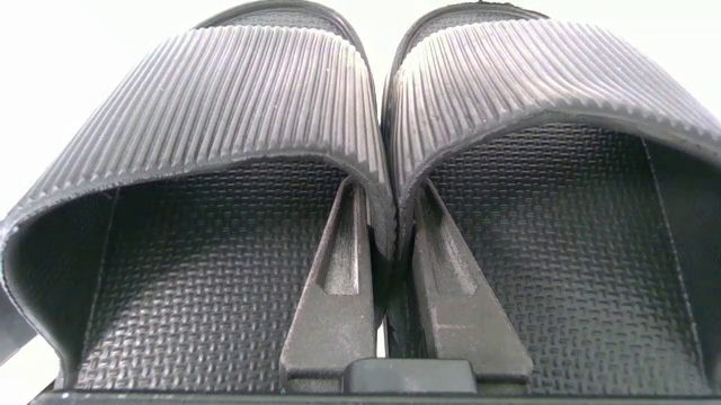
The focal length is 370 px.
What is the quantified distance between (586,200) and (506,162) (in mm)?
31

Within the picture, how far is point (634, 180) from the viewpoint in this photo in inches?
4.89

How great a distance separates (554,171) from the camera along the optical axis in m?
0.126

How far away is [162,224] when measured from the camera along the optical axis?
0.356 feet

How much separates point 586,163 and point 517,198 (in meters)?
0.029

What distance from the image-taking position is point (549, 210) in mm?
123

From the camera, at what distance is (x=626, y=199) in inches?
4.85

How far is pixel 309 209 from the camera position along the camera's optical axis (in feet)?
0.399

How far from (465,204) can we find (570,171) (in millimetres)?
40

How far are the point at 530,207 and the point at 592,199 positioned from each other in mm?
22

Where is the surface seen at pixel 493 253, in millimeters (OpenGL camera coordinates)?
(42, -16, -114)

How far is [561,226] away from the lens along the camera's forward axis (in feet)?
0.397

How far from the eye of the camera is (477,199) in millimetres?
123

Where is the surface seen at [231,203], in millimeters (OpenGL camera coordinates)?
(-43, -1, -123)
